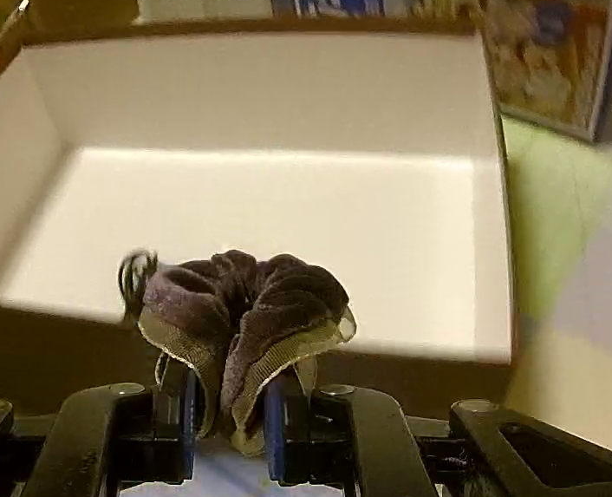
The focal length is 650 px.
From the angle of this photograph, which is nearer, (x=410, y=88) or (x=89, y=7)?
(x=410, y=88)

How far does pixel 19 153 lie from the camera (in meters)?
0.453

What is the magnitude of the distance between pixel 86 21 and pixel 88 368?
44.99 inches

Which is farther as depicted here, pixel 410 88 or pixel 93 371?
pixel 410 88

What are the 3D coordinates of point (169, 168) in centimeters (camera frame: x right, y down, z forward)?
(-10.5, -6.1, 49.0)

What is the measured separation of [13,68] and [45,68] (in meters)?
0.029

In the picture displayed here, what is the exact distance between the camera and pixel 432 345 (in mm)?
367

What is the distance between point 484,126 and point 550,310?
4.71 inches

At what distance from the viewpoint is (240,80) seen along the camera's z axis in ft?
1.449

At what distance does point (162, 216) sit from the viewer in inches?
17.91

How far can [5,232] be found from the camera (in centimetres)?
44.2

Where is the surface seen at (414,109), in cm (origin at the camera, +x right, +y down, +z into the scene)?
(7.6, -9.5, 43.8)

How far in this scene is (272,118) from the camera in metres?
0.463

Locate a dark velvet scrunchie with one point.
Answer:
(241,313)

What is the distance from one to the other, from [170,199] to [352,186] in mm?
133

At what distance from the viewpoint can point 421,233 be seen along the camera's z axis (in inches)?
16.68

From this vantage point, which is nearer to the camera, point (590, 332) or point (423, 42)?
point (590, 332)

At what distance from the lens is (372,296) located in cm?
39.4
